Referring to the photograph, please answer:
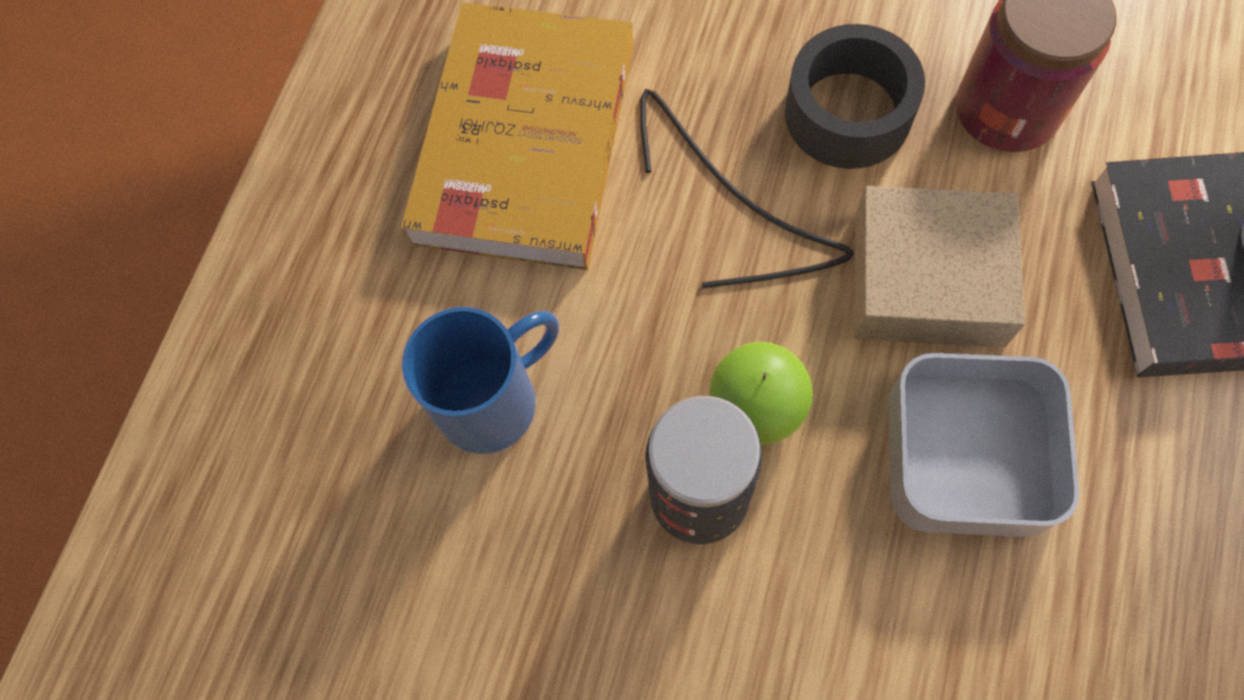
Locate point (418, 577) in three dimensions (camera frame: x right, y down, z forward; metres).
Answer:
(-0.144, 0.162, 0.737)

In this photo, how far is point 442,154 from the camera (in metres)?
0.816

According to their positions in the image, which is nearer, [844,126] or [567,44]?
[844,126]

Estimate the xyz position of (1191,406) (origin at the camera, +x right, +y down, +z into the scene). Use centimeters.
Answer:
(41.1, 4.1, 75.1)

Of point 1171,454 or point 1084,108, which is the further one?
point 1084,108

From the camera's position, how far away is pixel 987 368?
2.440ft

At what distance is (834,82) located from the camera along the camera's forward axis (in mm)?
857

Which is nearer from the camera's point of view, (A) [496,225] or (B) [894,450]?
(B) [894,450]

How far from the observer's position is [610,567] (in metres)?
0.733

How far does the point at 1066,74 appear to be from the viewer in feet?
2.385

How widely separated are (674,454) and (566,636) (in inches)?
7.26

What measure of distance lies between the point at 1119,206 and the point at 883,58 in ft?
0.690

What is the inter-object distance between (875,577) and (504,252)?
1.202 feet

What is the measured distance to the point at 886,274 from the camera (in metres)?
0.746

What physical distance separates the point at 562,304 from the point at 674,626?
10.03 inches

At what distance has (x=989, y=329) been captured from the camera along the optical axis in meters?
0.740

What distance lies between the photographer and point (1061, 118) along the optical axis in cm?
78.8

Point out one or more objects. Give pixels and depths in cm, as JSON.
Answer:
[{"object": "tray", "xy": [982, 445], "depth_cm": 74.6}]
